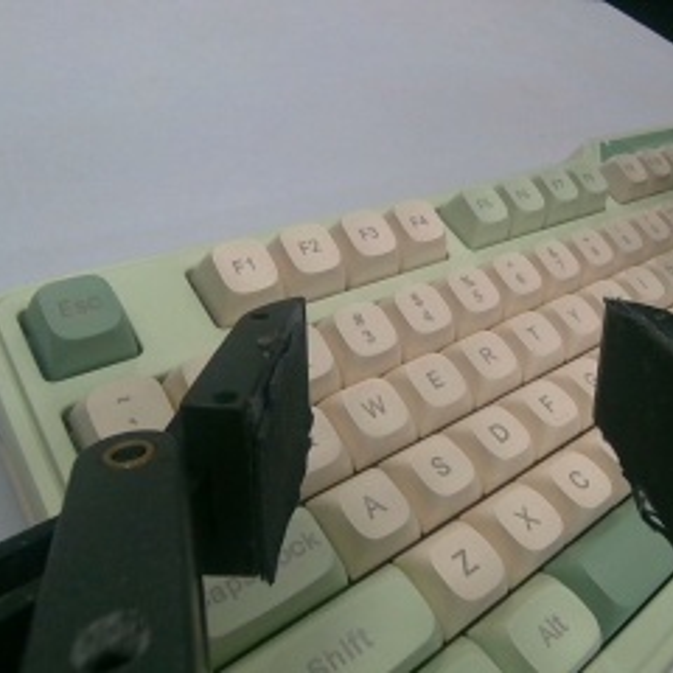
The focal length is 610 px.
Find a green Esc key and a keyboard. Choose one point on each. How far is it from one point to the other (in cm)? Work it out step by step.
Green Esc key: at (77, 326), depth ≈ 12.2 cm
Keyboard: at (478, 562), depth ≈ 11.8 cm
Difference in the image plane ≈ 9.2 cm
Depth difference = 12.2 − 11.8 = 0.4 cm
Total distance = √(difference in the image plane² + depth difference²) = √(9.2² + 0.4²) = 9.2 cm
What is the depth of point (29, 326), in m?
0.13
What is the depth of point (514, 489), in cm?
13.6
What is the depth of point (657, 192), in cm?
25.3
